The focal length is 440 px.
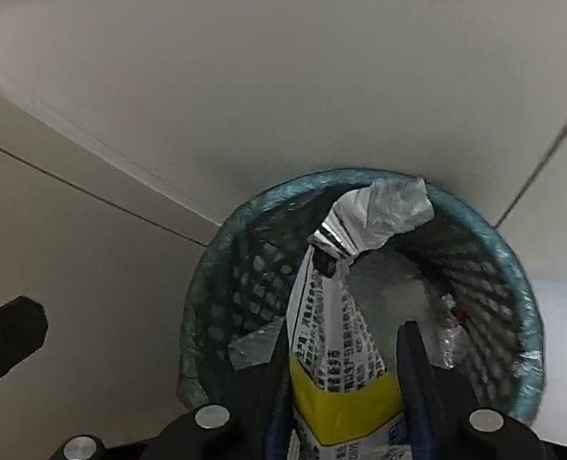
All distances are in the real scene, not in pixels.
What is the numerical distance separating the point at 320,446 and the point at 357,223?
5.6cm

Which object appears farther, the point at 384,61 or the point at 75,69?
the point at 75,69

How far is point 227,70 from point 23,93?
0.178 meters

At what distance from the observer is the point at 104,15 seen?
14.1 centimetres

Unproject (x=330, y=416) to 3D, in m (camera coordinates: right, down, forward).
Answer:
(0.010, 0.042, 0.093)

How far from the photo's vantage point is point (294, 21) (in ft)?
0.410

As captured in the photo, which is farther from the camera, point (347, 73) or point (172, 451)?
point (347, 73)

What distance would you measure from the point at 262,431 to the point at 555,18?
117mm

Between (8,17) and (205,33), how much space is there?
98mm

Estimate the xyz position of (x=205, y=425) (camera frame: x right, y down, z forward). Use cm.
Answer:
(-1.6, 3.6, 7.5)

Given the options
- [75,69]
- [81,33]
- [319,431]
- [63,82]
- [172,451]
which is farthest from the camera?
[63,82]

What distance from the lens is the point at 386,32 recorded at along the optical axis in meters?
0.118

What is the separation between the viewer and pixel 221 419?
7.6 cm

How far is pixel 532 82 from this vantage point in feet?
0.382

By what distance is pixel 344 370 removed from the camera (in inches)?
3.72

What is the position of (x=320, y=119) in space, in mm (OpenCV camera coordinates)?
(16, -49, 193)

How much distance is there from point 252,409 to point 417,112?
0.126 m

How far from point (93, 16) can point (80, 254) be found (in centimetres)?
35.1

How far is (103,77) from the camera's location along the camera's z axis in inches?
7.99

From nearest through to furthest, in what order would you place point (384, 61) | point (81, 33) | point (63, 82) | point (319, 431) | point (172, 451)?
1. point (172, 451)
2. point (319, 431)
3. point (384, 61)
4. point (81, 33)
5. point (63, 82)

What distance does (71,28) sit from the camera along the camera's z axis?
0.507ft

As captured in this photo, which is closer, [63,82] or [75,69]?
[75,69]

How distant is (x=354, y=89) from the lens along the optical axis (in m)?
0.158
